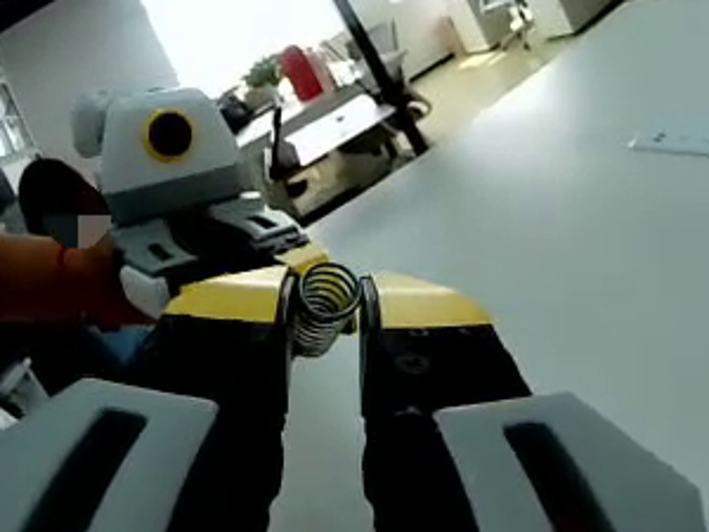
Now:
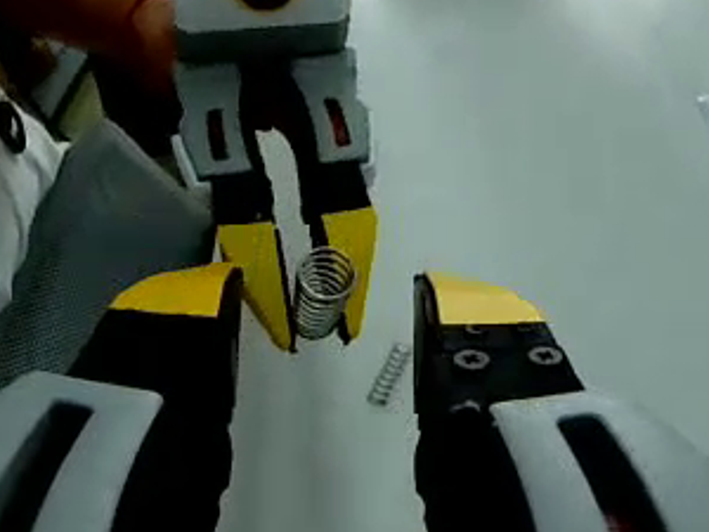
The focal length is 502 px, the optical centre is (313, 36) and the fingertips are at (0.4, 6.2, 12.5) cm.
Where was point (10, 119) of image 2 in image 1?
out of view
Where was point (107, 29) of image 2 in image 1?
[42, 289]
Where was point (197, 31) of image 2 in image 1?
[125, 190]
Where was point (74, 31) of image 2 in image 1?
[13, 304]
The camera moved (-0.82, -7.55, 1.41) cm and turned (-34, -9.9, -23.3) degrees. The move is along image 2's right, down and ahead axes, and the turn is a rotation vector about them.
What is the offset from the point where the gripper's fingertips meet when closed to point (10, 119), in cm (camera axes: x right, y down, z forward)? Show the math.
Same point in image 1: out of view, so can't triangulate
Depth by eye ≈ 28.4 cm
Right of the camera ≈ -20.0 cm
Down from the camera ≈ 5.4 cm
Offset = (right, down, depth) − fingertips = (-20.0, 5.4, 28.4) − (0.4, 6.2, 12.5) = (-20.4, -0.8, 15.9) cm
Between the fingers? no
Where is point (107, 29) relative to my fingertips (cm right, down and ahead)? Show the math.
Same point in image 1: (42, 289)
Lens distortion: too large to triangulate
Depth by eye ≈ 31.1 cm
Right of the camera ≈ -13.6 cm
Down from the camera ≈ -0.5 cm
Offset = (right, down, depth) − fingertips = (-13.6, -0.5, 31.1) − (0.4, 6.2, 12.5) = (-14.0, -6.7, 18.6) cm
Between the fingers? no
